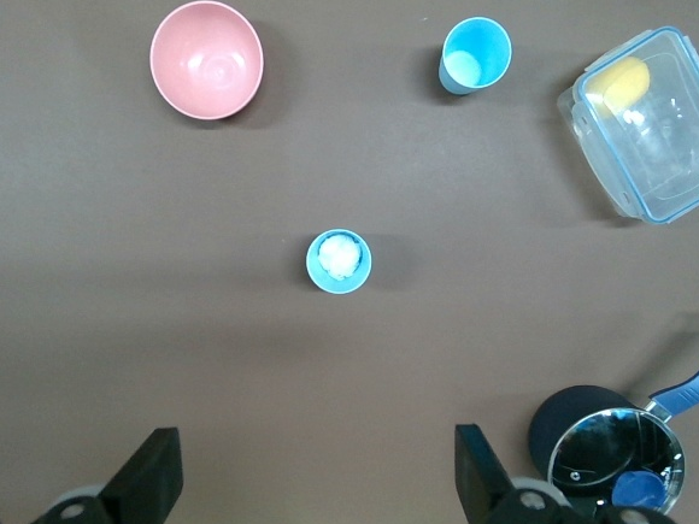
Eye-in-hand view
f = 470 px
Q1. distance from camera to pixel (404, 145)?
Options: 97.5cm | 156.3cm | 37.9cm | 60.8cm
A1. 60.8cm

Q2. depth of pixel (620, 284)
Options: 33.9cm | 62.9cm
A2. 62.9cm

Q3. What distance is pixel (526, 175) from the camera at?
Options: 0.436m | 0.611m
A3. 0.611m

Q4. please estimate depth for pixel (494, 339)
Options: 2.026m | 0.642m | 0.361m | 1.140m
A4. 0.642m

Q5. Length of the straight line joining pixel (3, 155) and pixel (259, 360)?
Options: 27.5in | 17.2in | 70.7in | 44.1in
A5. 17.2in

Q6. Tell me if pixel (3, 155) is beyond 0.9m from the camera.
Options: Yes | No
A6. No

